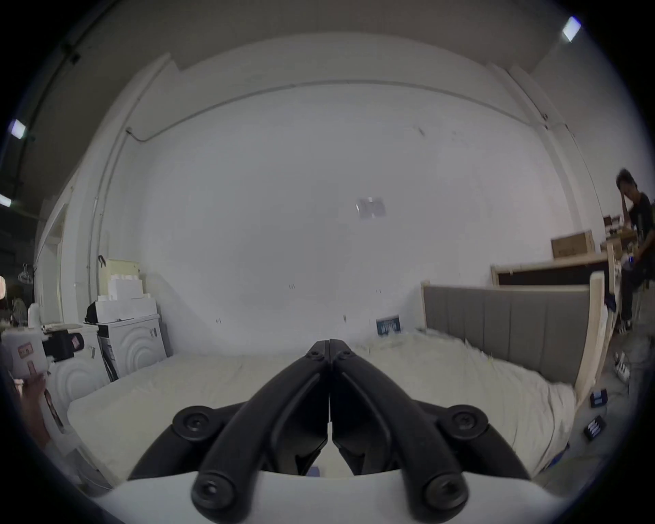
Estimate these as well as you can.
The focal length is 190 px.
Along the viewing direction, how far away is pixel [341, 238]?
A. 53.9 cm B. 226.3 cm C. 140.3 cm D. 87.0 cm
C
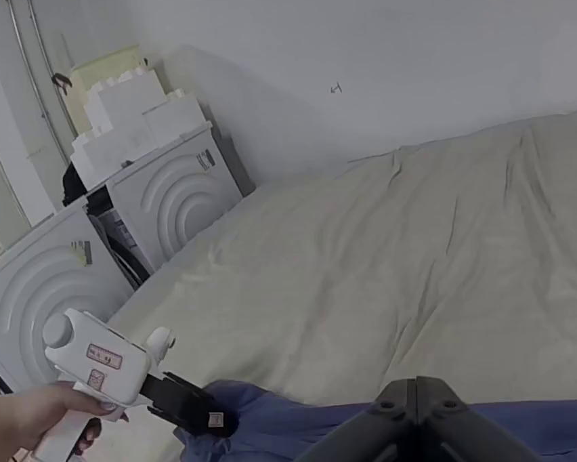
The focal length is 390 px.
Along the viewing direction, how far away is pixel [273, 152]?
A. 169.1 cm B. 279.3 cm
A
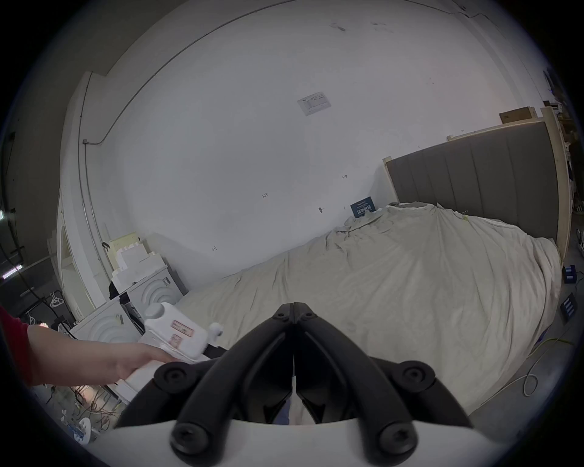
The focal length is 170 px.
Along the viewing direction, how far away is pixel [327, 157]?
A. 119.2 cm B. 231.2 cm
A
